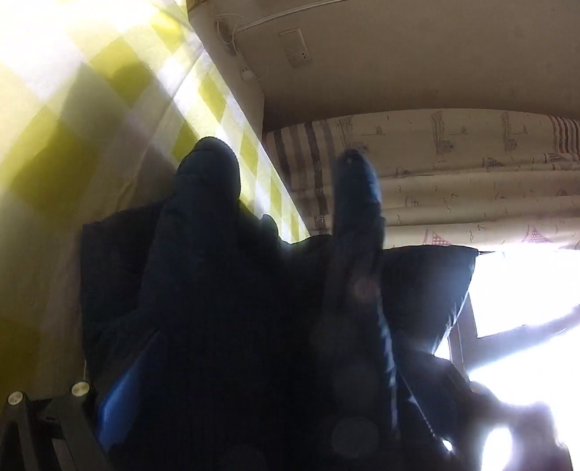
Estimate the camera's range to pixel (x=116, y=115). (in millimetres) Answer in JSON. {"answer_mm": 150}
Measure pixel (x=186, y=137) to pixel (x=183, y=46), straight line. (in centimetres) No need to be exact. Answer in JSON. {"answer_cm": 12}
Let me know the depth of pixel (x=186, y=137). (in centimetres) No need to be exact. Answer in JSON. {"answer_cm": 24}
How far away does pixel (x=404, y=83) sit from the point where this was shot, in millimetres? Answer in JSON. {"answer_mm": 997}
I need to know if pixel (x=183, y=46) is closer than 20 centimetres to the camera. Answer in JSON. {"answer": false}
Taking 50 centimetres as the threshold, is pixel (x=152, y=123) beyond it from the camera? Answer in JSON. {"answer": false}
